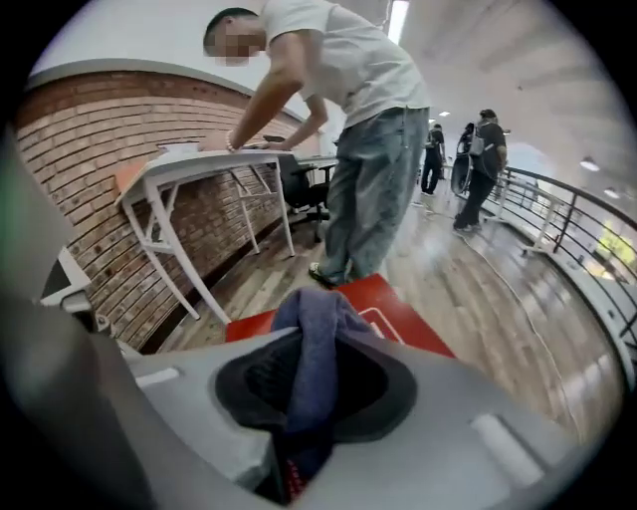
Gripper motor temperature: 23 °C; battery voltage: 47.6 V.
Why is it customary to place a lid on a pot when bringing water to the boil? A lid retains heat and steam, which allows the water to boil sooner.
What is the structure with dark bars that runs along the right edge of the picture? It is a metal railing.
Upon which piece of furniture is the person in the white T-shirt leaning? A white table
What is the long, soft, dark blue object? A piece of cloth
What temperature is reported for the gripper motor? The gripper motor temperature is reported as 23 °C.
Compute the depth of point <442, 323> in camera coordinates. Tell me briefly. Somewhere near 0.602m.
